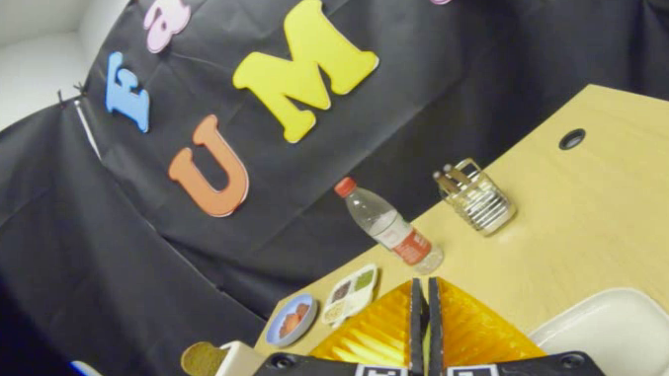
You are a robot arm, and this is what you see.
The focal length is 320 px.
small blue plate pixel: (291, 320)
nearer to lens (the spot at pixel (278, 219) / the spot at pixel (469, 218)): the spot at pixel (469, 218)
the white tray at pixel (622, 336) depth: 15.7 centimetres
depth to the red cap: 49.3 centimetres
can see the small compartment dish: YES
